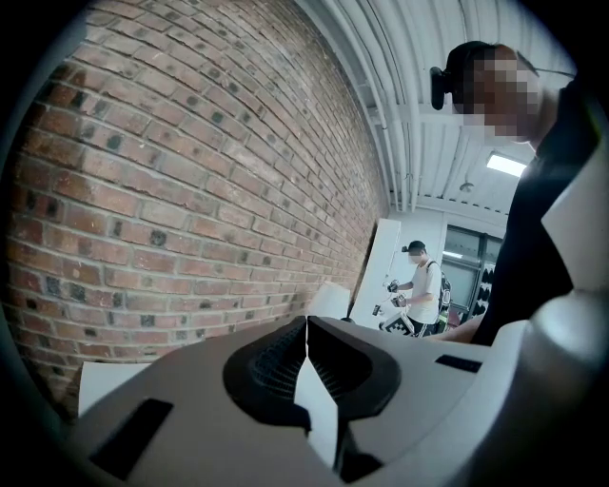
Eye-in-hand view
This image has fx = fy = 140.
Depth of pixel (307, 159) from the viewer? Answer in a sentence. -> In camera coordinates, pixel (307, 159) has a depth of 598 millimeters.
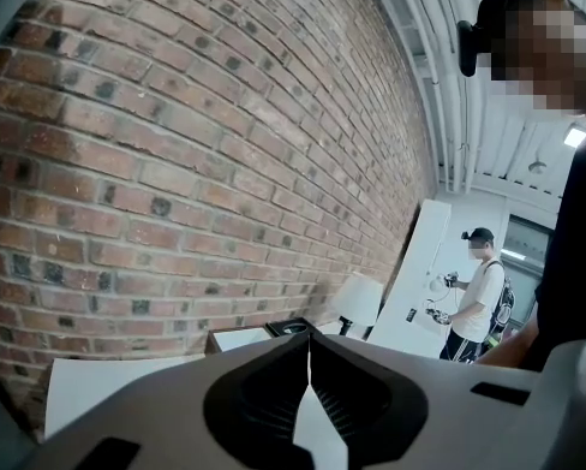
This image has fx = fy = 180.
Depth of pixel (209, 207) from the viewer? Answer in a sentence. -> In camera coordinates, pixel (209, 207) has a depth of 403 millimeters.
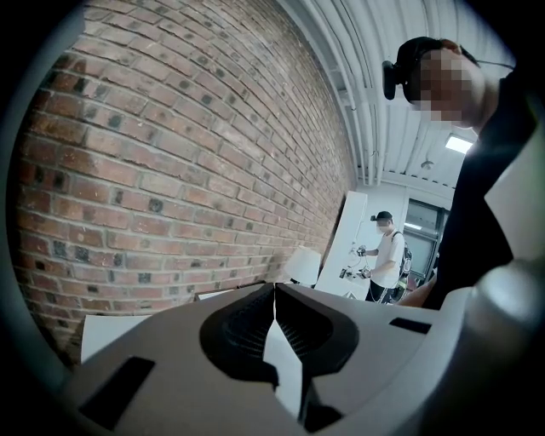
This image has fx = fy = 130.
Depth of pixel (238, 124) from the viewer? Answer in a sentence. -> In camera coordinates, pixel (238, 124) has a depth of 401 millimeters.
